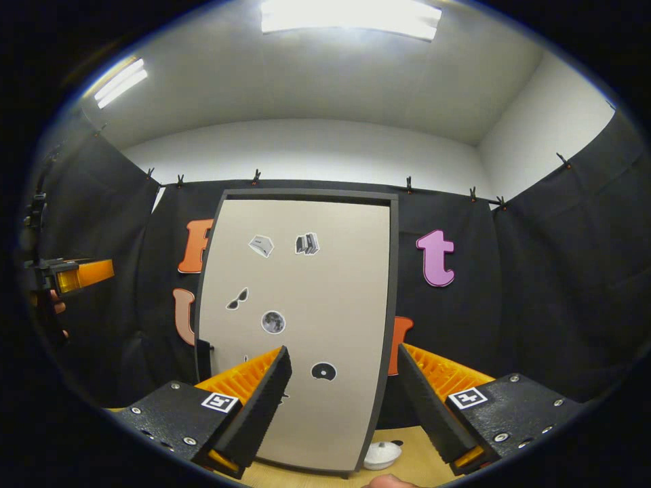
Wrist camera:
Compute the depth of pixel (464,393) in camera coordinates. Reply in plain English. Looks like 2.3 inches.
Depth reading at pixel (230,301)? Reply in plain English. Depth: 13.8 inches.
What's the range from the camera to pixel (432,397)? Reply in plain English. Somewhere near 2.7 inches.
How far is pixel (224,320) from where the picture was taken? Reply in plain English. I'd estimate 13.3 inches.
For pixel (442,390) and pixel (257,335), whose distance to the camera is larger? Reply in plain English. Pixel (257,335), it's more distant.
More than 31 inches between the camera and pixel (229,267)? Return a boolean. False
